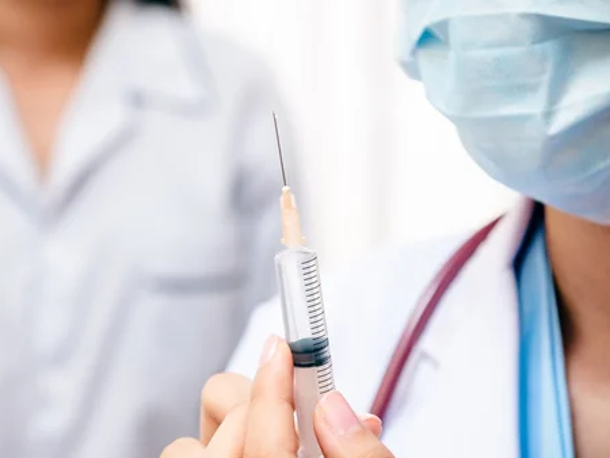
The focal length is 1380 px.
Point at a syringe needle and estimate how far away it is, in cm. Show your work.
Position in the image: (288, 205)
Opposite edges: (274, 113), (294, 247)
Span in the image = √((294 − 274)² + (247 − 113)²) = 135 px
True span ≈ 4.6 cm
Distance from the camera = focal length × true span ÷ span in the image = 1380 × 4.6 ÷ 135 = 47.0 cm
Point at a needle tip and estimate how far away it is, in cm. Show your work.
Position in the image: (279, 149)
Opposite edges: (273, 110), (285, 186)
Span in the image = √((285 − 273)² + (186 − 110)²) = 77 px
True span ≈ 2.5 cm
Distance from the camera = focal length × true span ÷ span in the image = 1380 × 2.5 ÷ 77 = 44.8 cm
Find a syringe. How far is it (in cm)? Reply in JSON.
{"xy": [307, 350], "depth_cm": 46.7}
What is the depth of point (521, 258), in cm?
58.2
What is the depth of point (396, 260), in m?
0.603
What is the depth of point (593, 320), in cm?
55.6
